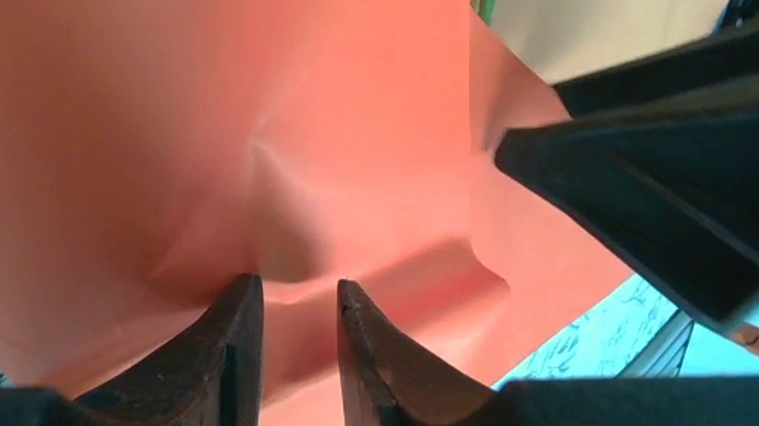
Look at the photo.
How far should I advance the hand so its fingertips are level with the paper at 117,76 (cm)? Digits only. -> 1.0
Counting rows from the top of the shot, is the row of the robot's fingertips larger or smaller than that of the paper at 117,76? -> larger
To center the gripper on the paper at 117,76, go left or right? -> left
